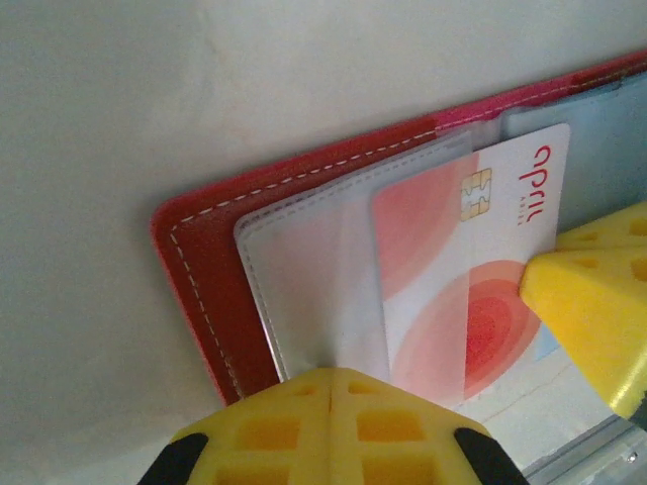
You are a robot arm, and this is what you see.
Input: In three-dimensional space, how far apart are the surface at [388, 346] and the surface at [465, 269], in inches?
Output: About 1.1 inches
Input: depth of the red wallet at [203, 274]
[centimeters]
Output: About 7.3 centimeters
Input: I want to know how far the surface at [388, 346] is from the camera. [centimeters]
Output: About 10.2 centimeters
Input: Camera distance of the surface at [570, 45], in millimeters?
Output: About 94 millimeters
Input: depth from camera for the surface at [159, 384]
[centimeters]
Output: About 8.1 centimeters
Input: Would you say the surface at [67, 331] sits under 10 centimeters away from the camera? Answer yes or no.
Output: Yes
